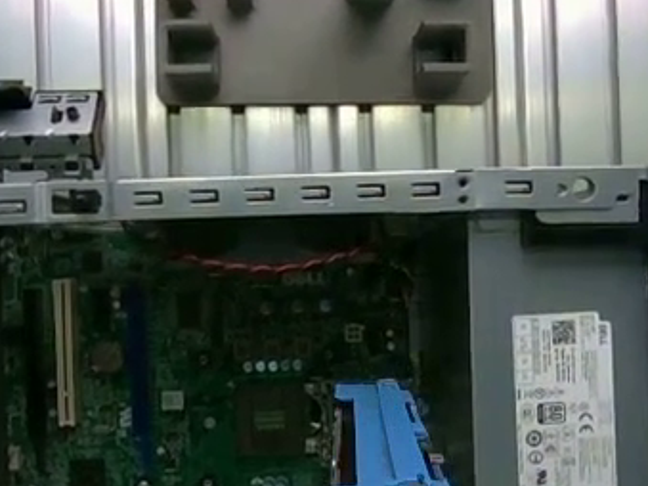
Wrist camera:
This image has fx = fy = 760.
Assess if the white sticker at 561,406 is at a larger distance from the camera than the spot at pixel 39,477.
No
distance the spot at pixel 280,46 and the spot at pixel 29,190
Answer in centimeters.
21.8 centimeters
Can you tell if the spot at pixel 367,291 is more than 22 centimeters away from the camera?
Yes
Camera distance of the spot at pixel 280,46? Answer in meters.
0.473 meters
